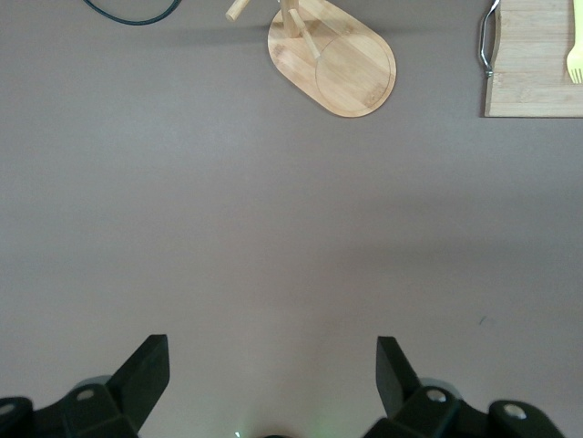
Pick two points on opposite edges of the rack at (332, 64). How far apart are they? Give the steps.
Actual span ≈ 22.0 cm
Edge pixels: (274, 17), (388, 96)
Apparent span = √((388 − 274)² + (96 − 17)²) = 139 px
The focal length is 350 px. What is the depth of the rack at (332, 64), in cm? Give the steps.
Distance = focal length × actual span / apparent span = 350 × 22.0 / 139 = 55.4 cm
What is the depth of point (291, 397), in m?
0.683
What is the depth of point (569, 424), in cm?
67.6
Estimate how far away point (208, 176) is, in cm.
61.2
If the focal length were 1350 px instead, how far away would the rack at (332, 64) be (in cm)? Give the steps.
Distance = focal length × actual span / apparent span = 1350 × 22.0 / 139 = 213.7 cm
